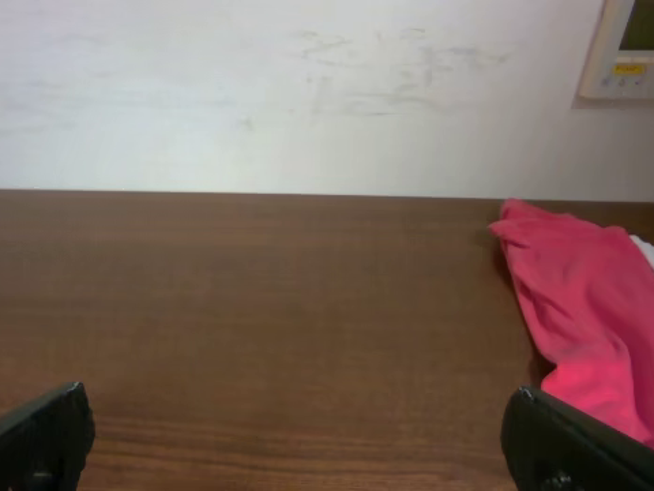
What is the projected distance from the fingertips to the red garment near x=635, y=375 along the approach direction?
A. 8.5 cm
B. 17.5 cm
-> B. 17.5 cm
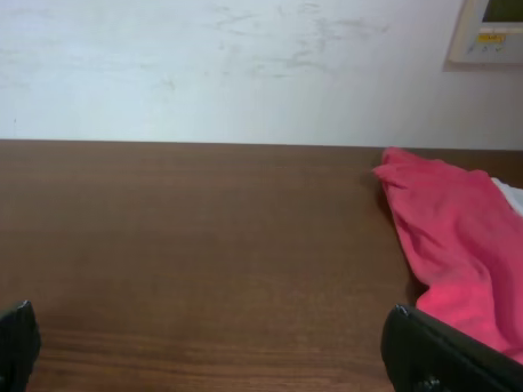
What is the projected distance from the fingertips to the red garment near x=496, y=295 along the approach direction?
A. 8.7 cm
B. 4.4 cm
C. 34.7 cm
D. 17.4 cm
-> D. 17.4 cm
